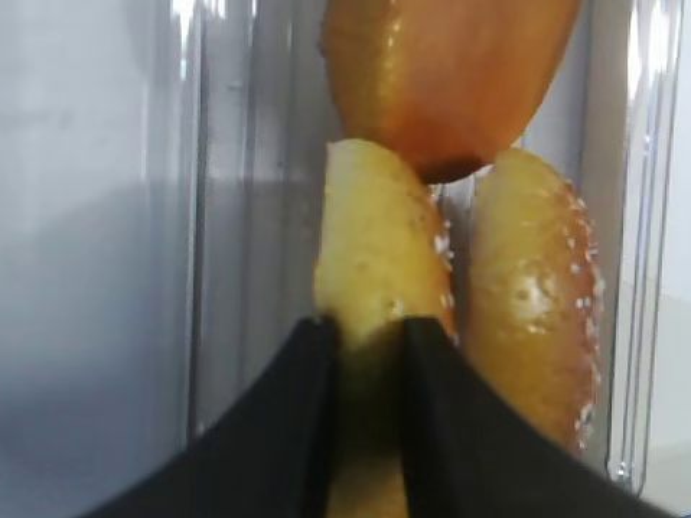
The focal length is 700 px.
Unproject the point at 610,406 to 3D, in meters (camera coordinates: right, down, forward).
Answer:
(0.097, 0.053, 0.259)

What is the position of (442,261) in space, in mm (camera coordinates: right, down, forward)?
(18, 1, 128)

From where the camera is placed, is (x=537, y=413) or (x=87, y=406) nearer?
(x=537, y=413)

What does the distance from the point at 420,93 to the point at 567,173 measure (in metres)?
0.09

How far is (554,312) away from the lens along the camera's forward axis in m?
0.15

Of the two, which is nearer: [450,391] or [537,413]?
[450,391]

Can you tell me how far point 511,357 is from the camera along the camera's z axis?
0.15 m

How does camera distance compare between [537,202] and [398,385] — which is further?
[537,202]

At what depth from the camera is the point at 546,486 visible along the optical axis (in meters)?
0.07

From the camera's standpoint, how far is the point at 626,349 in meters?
0.26

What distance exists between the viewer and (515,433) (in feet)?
0.27

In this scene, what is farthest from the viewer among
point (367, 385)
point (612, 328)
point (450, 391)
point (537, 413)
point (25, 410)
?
point (612, 328)

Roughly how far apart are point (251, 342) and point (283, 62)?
7.7 cm

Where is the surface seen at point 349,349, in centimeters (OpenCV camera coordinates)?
(0.1, 1.4, 11.2)

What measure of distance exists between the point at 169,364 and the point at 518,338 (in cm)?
9.2

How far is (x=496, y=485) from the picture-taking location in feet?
0.23

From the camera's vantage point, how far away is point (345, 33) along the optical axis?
0.504 ft

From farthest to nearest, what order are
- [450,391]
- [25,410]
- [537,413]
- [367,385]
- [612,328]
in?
[612,328], [25,410], [537,413], [367,385], [450,391]

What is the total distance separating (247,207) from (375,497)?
0.314 ft

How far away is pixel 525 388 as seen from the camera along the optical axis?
0.489 feet

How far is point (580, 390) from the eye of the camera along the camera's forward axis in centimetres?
15.7

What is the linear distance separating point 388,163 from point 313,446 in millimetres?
64

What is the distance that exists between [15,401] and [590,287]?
13.8 centimetres
